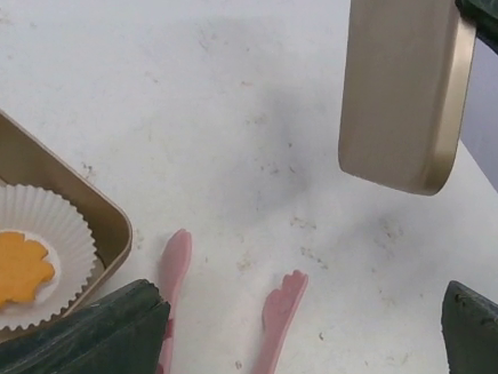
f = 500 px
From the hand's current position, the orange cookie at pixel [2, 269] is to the left.
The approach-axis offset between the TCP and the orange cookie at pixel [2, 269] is 7 centimetres.
